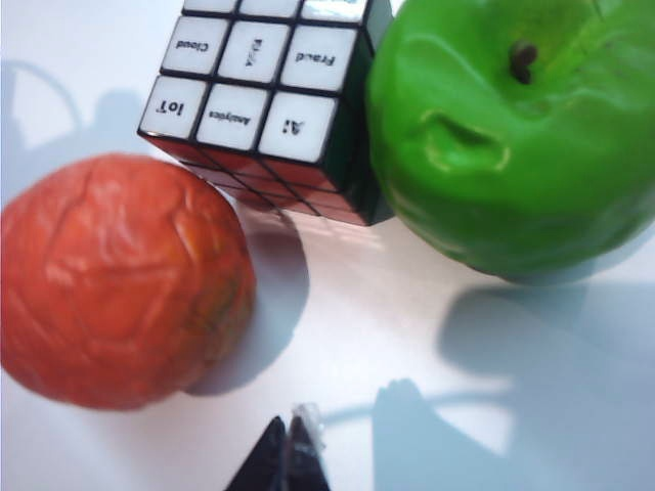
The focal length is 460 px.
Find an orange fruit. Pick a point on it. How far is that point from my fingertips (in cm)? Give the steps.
Where the fingertips would meet: pixel (289, 425), depth ~ 9.6 cm
Orange fruit: pixel (128, 276), depth ~ 11.3 cm
Ahead = object depth - fingertip depth = 11.3 - 9.6 = 1.7 cm
Right of the fingertips ~ -4.1 cm
Down from the fingertips ~ -2.9 cm
Straight-line distance = sqrt(ahead**2 + right**2 + down**2) = sqrt(1.7**2 + (-4.1)**2 + (-2.9)**2) = 5.3 cm
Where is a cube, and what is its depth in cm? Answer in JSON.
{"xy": [256, 104], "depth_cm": 12.0}
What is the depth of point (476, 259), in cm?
11.9
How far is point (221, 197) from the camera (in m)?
0.14
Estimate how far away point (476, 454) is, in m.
0.14
